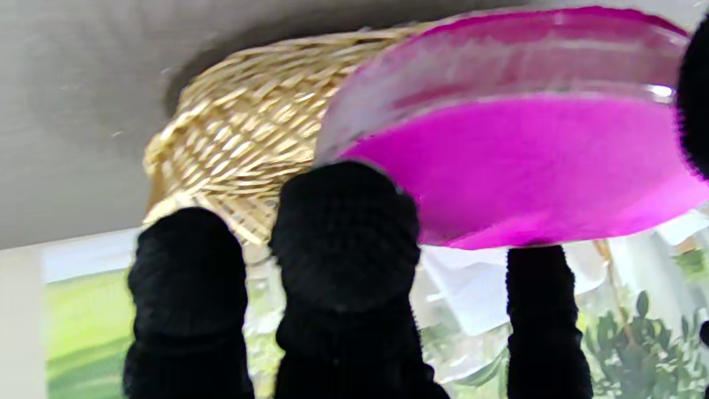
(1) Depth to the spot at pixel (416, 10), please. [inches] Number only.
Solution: 10
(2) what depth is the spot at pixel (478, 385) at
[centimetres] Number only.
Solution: 60
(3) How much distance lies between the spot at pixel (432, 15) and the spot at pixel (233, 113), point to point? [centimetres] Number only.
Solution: 12
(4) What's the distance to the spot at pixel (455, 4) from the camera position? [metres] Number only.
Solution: 0.26
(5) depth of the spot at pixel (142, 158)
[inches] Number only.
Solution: 14
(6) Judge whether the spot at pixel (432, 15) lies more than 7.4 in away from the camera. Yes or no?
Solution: yes
